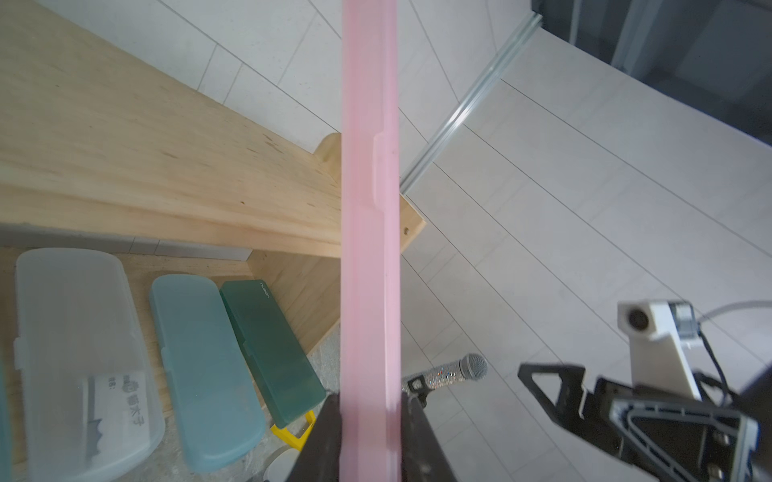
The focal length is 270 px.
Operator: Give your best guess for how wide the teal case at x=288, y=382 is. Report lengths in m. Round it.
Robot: 0.07
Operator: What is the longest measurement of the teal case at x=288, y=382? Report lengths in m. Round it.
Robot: 0.19
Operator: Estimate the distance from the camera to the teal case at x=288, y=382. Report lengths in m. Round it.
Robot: 0.33
